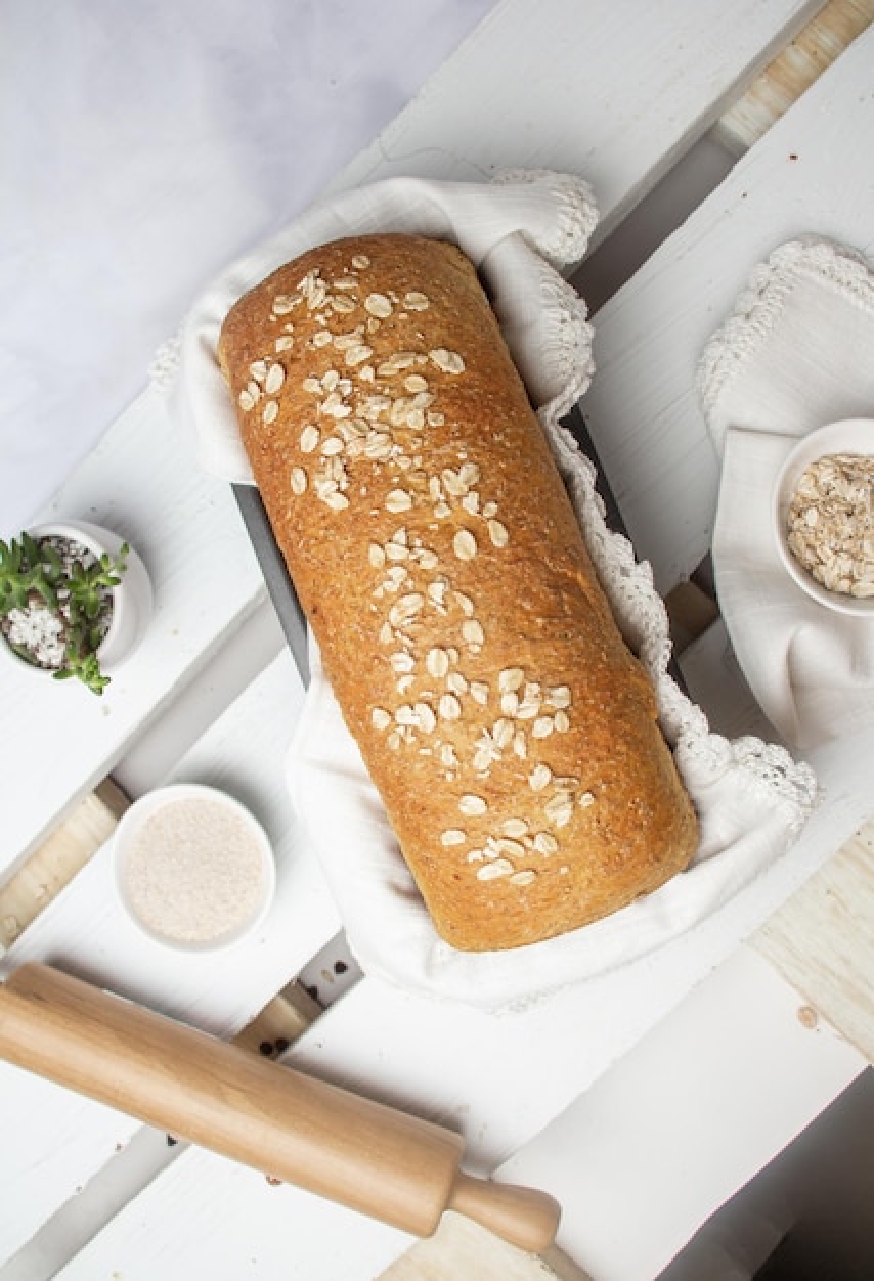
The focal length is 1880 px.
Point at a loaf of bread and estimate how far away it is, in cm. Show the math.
Location: (453, 592)
Endpoints: (318, 248), (582, 923)
Span in the image = √((582 − 318)² + (923 − 248)²) = 725 px
True span ≈ 27.4 cm
Depth = focal length × true span ÷ span in the image = 1880 × 27.4 ÷ 725 = 71.1 cm
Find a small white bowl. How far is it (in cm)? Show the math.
Location: (193, 868)
Endpoints: (140, 799), (246, 936)
Span in the image = √((246 − 140)² + (936 − 799)²) = 173 px
True span ≈ 7.7 cm
Depth = focal length × true span ÷ span in the image = 1880 × 7.7 ÷ 173 = 83.7 cm
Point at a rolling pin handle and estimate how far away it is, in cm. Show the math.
Location: (508, 1210)
Endpoints: (453, 1187), (555, 1230)
Span in the image = √((555 − 453)² + (1230 − 1187)²) = 111 px
True span ≈ 4.9 cm
Depth = focal length × true span ÷ span in the image = 1880 × 4.9 ÷ 111 = 83.0 cm
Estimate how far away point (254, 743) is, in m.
0.846
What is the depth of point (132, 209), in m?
0.868
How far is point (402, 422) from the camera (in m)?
0.708
